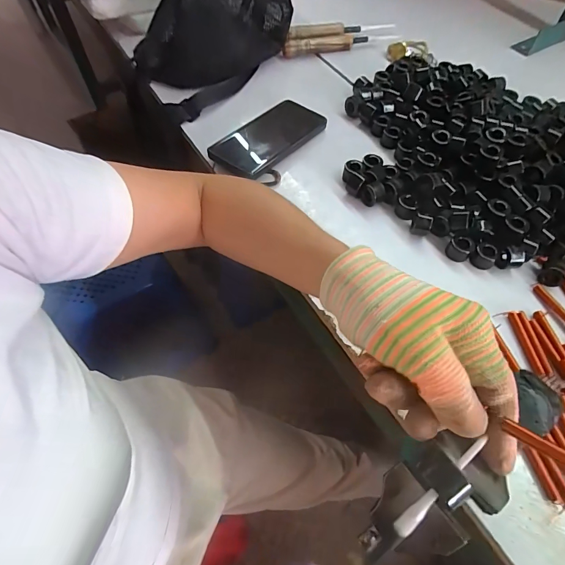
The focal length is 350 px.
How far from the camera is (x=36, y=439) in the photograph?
0.629 feet

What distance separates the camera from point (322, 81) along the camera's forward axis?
59.2 cm

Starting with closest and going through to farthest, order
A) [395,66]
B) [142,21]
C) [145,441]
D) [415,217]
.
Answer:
[145,441] < [415,217] < [395,66] < [142,21]

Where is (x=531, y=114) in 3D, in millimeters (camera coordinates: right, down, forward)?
(362, -240, 511)

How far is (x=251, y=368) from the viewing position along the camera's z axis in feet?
3.626

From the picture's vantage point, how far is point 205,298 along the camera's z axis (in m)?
1.150

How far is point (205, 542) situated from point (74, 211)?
42.5 centimetres

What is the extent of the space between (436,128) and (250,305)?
787 millimetres

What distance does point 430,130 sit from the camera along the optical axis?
0.464 metres

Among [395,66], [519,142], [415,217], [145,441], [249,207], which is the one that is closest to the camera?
[249,207]

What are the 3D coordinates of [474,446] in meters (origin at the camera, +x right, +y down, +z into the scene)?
(0.108, 0.092, 0.181)

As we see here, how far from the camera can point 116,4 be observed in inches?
24.52

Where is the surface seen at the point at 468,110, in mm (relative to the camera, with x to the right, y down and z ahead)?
(247, -223, 470)

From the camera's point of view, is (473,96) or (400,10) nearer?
(473,96)

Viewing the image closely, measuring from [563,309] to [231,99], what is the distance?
50.9 centimetres

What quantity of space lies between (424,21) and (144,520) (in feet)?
3.308

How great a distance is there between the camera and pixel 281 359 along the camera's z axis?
1094 millimetres

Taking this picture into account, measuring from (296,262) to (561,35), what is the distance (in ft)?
2.488

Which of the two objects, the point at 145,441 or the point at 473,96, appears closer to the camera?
the point at 145,441

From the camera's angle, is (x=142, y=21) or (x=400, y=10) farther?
(x=400, y=10)

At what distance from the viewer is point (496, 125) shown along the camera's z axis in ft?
1.491

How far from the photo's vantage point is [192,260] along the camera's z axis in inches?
44.95

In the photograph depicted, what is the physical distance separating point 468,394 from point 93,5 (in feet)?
2.538
